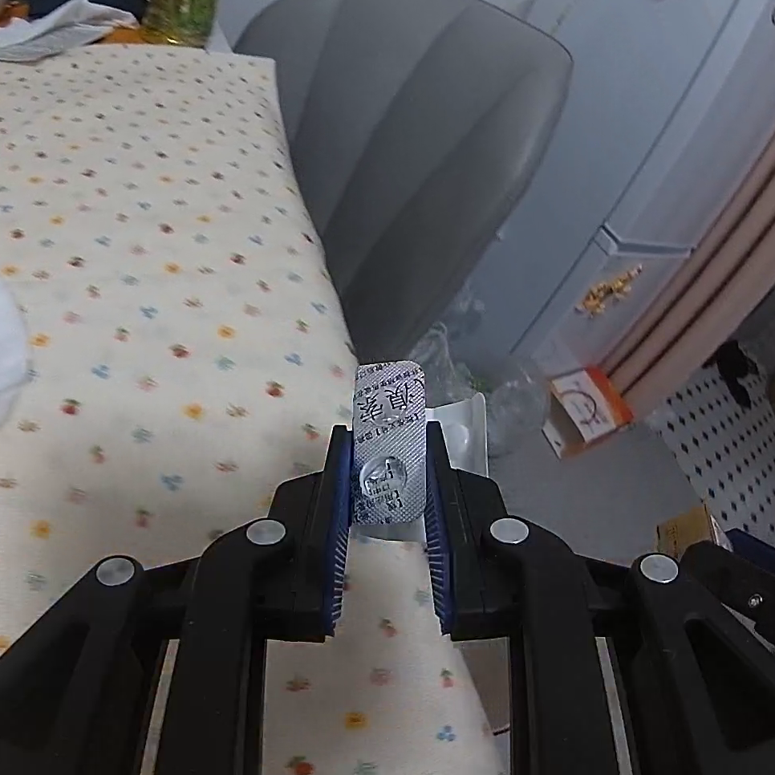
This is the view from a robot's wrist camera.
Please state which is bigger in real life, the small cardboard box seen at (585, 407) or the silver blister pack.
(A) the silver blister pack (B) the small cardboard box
(B) the small cardboard box
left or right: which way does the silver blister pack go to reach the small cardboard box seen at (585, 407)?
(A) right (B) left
(A) right
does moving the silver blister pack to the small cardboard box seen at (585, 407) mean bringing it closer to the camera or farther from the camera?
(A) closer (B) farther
(B) farther
